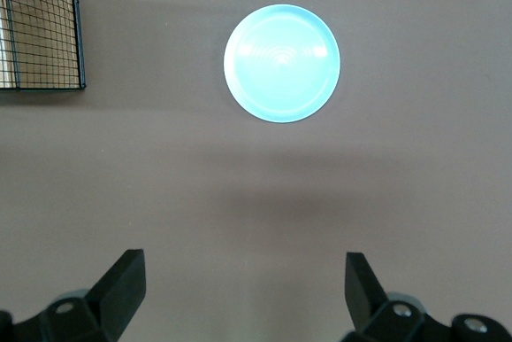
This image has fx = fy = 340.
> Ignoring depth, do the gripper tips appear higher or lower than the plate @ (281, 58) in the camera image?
lower
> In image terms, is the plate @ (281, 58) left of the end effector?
no
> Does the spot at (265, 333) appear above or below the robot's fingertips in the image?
below
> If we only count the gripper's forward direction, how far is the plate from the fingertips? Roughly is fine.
~16in
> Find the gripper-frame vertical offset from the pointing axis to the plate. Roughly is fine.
5in up
